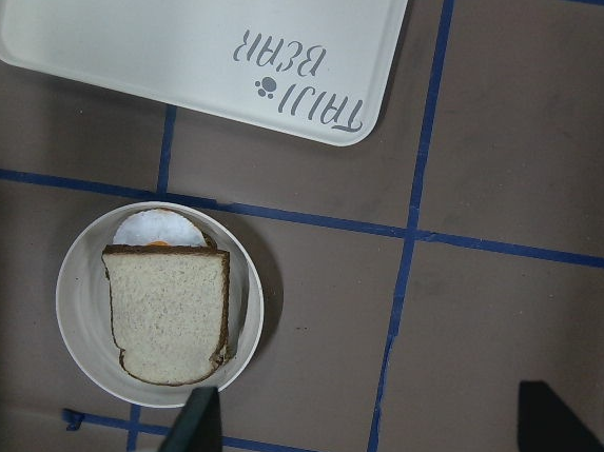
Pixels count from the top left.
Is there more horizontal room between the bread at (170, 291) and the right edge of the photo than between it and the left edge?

yes

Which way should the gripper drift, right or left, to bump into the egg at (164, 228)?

left

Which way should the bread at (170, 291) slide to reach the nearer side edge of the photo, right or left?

left

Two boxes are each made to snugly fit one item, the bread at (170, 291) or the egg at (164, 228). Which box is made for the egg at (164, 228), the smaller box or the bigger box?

the smaller box

